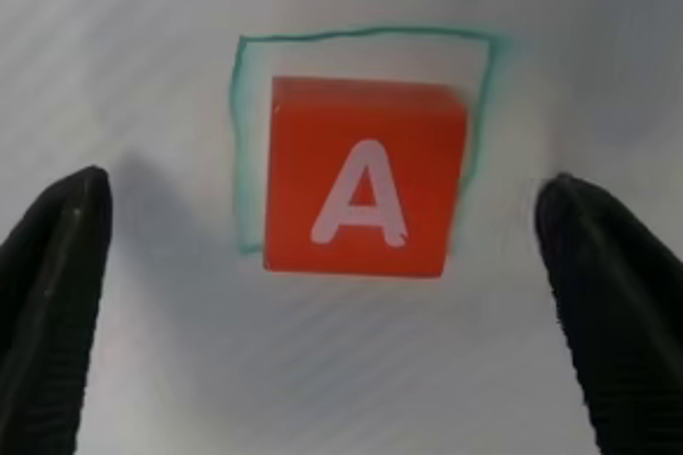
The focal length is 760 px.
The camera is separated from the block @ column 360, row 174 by 4.6 inches.
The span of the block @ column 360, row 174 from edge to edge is 1.2 inches.
